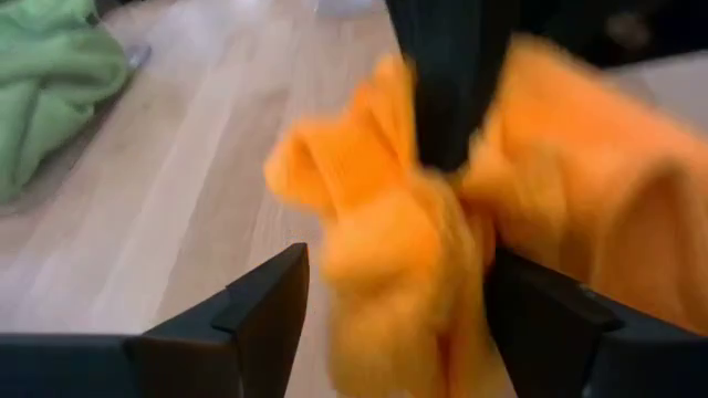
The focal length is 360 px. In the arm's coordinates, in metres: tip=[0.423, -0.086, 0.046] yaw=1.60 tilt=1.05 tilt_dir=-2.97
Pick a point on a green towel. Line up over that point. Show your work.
Green towel: pixel (64, 62)
Where the gripper would land: (412, 328)
Gap right in the image ≈ -0.275 m
Gap up in the image ≈ 0.237 m
Image right, in the arm's axes = (cos(yaw), sin(yaw)) = (cos(1.60), sin(1.60)) = (-0.029, 1.000)
Image up, in the arm's axes = (-sin(yaw), cos(yaw)) = (-1.000, -0.029)
Move = gap right × image right + gap up × image up = -0.275 × (-0.029, 1.000) + 0.237 × (-1.000, -0.029) = (-0.229, -0.282) m
Goal = tip + move = (0.423, -0.086) + (-0.229, -0.282) = (0.194, -0.368) m
Distance to move = √((-0.229)² + (-0.282)²) = 0.363 m
Already lined up (within 0.02 m)? 0.363 ≥ 0.02, so no
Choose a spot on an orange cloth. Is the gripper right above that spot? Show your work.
Orange cloth: pixel (581, 181)
Where the gripper would land: (412, 328)
Gap right in the image ≈ 0.052 m
Gap up in the image ≈ 0.004 m
Image right, in the arm's axes = (cos(yaw), sin(yaw)) = (cos(1.60), sin(1.60)) = (-0.029, 1.000)
Image up, in the arm's axes = (-sin(yaw), cos(yaw)) = (-1.000, -0.029)
Move = gap right × image right + gap up × image up = 0.052 × (-0.029, 1.000) + 0.004 × (-1.000, -0.029) = (-0.006, 0.052) m
Goal = tip + move = (0.423, -0.086) + (-0.006, 0.052) = (0.417, -0.034) m
Distance to move = √((-0.006)² + 0.052²) = 0.052 m
Lined up (within 0.02 m)? 0.052 ≥ 0.02, so no
